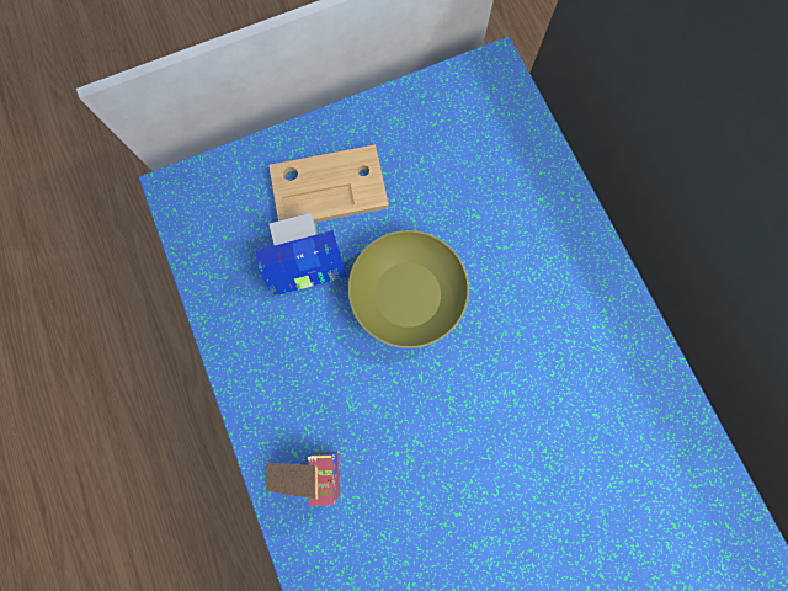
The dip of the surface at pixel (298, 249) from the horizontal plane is 25°.
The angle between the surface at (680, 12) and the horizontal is 90°.
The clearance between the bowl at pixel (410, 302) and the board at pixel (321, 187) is 79 mm.
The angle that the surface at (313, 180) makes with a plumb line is 90°.
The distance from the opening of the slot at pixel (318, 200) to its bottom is 8 mm.
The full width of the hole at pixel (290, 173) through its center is 28 mm.
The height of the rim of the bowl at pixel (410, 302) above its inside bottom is 52 mm.
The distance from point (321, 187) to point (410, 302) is 272 mm.
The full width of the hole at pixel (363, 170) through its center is 23 mm.
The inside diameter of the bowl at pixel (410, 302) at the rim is 200 mm.
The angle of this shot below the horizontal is 77°.
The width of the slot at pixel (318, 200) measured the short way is 42 mm.
